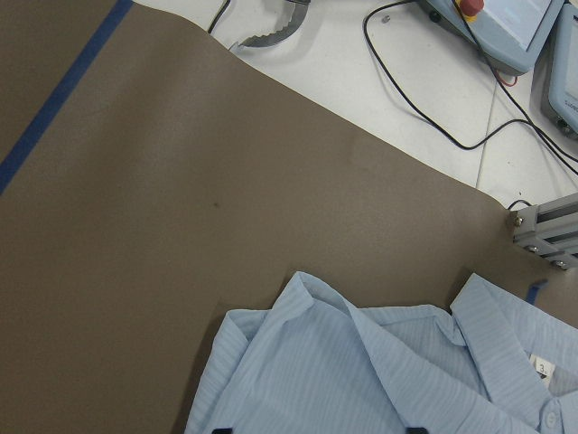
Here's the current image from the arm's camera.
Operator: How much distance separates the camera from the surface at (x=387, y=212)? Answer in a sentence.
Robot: The surface at (x=387, y=212) is at a depth of 33.7 cm.
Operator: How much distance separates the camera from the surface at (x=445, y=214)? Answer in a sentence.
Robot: The surface at (x=445, y=214) is at a depth of 35.6 cm.
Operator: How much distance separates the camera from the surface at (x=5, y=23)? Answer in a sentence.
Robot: The surface at (x=5, y=23) is at a depth of 27.2 cm.
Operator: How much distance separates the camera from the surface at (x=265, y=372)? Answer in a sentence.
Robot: The surface at (x=265, y=372) is at a depth of 26.9 cm.
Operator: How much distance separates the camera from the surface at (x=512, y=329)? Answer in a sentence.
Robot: The surface at (x=512, y=329) is at a depth of 34.3 cm.
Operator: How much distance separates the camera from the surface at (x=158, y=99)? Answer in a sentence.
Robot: The surface at (x=158, y=99) is at a depth of 29.4 cm.
